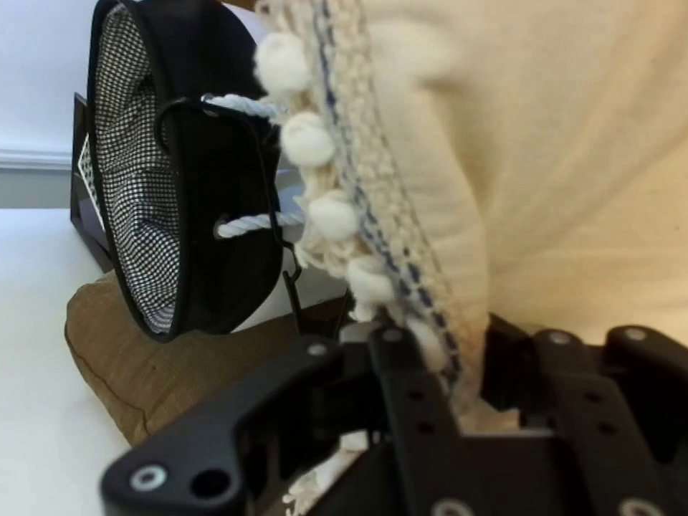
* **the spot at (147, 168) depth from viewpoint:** 72.1 centimeters
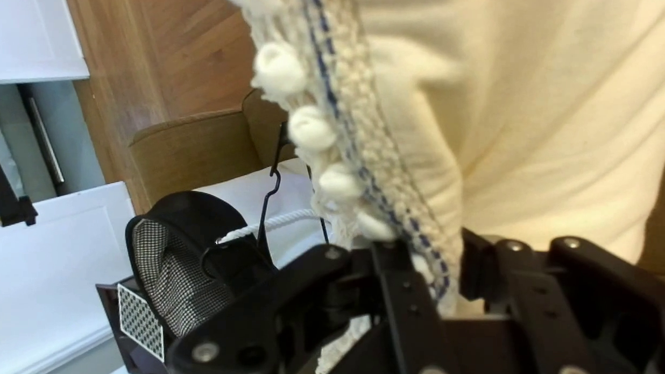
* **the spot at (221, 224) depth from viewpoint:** 69.7 centimeters
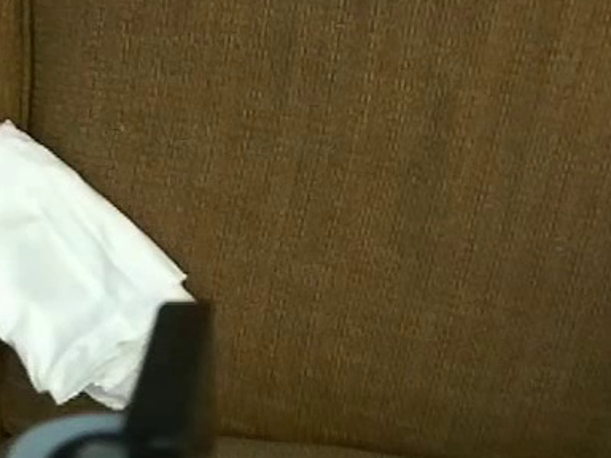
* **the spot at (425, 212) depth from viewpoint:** 81.2 centimeters
